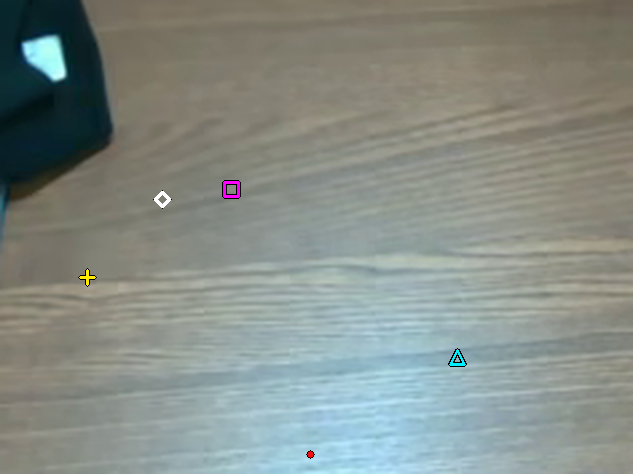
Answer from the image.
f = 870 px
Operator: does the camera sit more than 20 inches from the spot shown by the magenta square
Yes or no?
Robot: Yes
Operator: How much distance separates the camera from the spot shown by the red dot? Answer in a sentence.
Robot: The depth of the spot shown by the red dot is 21.5 inches.
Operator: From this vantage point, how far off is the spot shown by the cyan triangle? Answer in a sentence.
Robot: The image puts the spot shown by the cyan triangle at a depth of 23.0 inches.
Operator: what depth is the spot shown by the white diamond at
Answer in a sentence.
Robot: The distance between the lens and the spot shown by the white diamond is 24.1 inches.
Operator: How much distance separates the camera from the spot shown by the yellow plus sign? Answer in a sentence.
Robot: Looking through the camera, the spot shown by the yellow plus sign is about 22.8 inches away.
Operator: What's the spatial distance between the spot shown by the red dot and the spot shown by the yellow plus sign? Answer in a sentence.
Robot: The Euclidean distance from the spot shown by the red dot to the spot shown by the yellow plus sign measures 7.4 inches.
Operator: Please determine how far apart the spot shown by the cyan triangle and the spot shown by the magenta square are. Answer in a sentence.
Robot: Going straight from the spot shown by the cyan triangle to the spot shown by the magenta square covers 7.7 inches.
